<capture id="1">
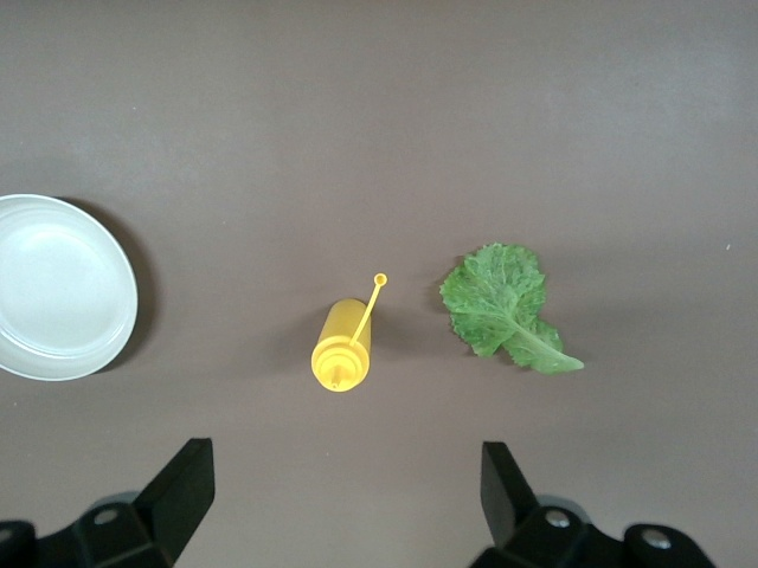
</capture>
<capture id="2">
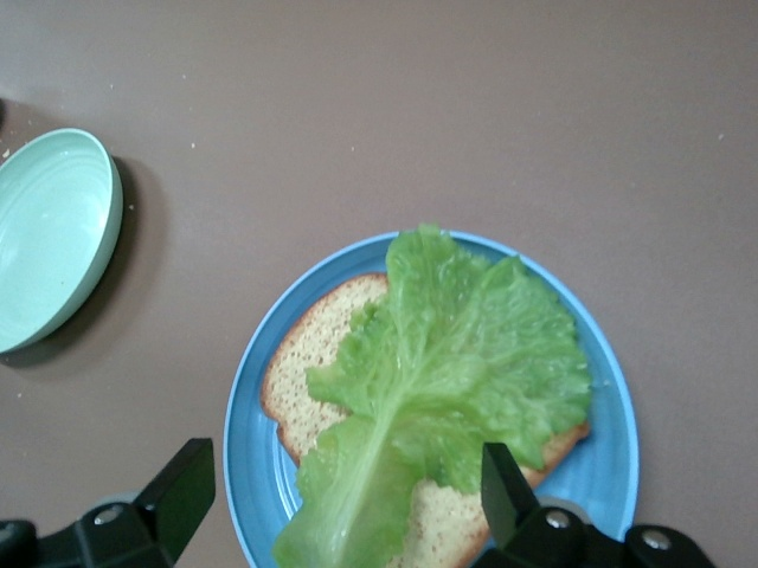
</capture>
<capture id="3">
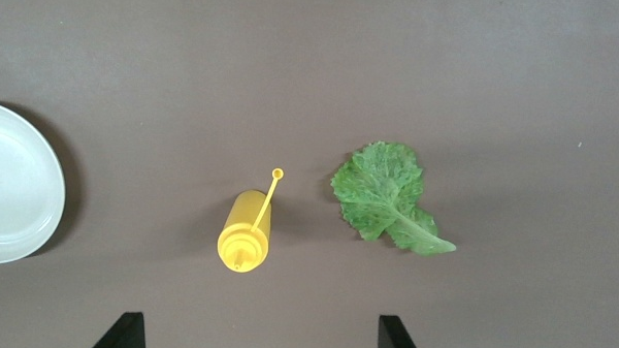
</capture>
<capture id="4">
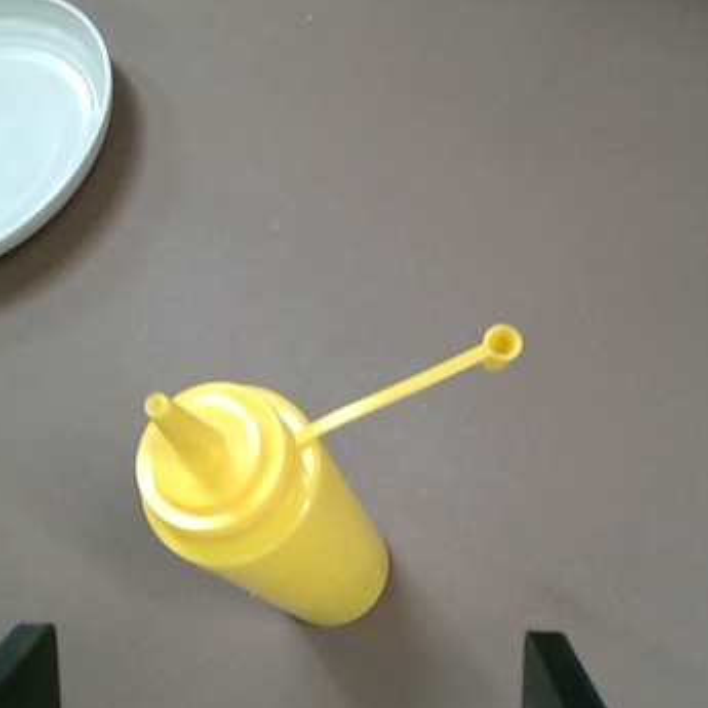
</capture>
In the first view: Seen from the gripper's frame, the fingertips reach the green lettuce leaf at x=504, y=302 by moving 144 mm right, 4 mm up and 326 mm forward.
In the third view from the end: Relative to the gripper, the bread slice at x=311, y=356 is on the left.
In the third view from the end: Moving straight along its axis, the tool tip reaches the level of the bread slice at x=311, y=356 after 79 mm.
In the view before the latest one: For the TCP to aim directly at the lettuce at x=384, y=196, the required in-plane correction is 127 mm right and 1 mm up.
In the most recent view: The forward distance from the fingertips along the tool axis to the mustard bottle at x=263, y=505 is 23 mm.
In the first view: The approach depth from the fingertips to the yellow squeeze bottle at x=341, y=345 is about 204 mm.
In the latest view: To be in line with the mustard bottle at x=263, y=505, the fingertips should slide 9 mm left.
